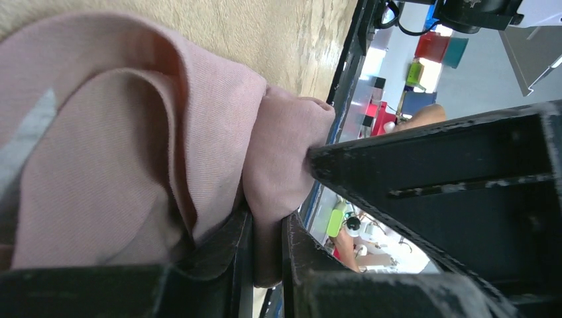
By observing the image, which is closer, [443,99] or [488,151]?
[488,151]

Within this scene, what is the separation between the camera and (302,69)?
0.19m

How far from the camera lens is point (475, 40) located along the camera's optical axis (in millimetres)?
2412

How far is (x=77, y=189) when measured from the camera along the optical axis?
0.06m

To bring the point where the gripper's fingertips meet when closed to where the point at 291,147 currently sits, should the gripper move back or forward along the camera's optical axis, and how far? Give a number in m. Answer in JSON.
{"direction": "back", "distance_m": 0.029}

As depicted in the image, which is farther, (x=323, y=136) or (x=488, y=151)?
(x=323, y=136)

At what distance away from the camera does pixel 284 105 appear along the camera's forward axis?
0.12 metres

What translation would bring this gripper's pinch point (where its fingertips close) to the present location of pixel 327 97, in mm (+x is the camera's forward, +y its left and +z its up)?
(141, -50, 88)

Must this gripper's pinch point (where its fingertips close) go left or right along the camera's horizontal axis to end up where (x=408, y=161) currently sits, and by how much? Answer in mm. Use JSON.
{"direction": "right", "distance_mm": 55}

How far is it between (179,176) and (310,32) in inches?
5.31

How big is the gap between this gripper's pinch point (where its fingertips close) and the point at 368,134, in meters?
0.84

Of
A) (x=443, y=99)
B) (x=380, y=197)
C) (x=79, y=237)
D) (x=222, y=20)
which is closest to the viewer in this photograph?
(x=79, y=237)

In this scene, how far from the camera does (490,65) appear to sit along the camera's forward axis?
7.882 feet

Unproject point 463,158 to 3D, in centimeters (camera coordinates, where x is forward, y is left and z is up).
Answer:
(10.5, -6.6, 0.1)

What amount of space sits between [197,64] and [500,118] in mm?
100

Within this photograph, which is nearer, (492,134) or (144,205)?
(144,205)

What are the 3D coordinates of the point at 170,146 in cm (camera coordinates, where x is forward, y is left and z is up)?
(7.8, 3.1, 0.4)

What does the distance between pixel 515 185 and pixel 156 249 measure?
4.93 inches

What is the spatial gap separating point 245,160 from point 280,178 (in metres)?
0.02

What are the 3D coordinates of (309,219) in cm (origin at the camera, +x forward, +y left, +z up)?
(37.6, -3.3, -7.8)

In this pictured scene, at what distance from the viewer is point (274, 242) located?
4.81 inches

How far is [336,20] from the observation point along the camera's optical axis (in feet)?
0.76

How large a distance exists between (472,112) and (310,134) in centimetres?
289.1

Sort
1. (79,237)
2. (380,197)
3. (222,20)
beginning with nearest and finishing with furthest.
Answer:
(79,237), (222,20), (380,197)

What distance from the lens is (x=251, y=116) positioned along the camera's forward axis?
0.362ft

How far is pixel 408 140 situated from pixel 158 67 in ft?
0.29

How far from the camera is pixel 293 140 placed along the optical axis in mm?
119
